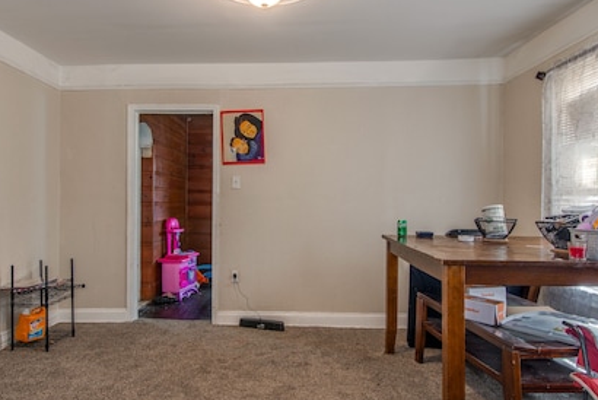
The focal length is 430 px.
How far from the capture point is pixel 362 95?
3.85 meters

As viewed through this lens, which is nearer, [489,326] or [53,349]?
[489,326]

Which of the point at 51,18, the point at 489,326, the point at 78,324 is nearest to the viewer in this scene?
the point at 489,326

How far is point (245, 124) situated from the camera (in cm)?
377

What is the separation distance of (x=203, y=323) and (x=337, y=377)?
1.53 m

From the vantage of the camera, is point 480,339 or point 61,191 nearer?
point 480,339

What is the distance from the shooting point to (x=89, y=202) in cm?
369

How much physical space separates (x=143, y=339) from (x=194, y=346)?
45cm

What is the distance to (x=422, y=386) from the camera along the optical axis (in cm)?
257

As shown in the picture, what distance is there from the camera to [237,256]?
3782 millimetres

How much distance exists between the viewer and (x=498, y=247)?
2.30 m

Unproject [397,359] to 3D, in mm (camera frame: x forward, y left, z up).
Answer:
(2990, -652, -1086)

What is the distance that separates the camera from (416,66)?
3.84 m

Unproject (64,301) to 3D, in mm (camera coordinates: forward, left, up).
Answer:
(3645, 2117, -917)

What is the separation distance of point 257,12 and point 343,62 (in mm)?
1213

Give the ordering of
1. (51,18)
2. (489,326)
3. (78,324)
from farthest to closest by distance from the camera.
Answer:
(78,324) > (51,18) > (489,326)

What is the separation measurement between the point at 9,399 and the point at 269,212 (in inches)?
90.9

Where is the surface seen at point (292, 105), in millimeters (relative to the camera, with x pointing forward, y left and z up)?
(3816, 74, 831)

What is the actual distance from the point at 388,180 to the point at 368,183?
18cm

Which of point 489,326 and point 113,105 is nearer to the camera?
point 489,326

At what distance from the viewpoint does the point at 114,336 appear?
326 centimetres

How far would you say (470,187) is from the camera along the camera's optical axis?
3882 mm

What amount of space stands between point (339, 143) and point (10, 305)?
2.92 m
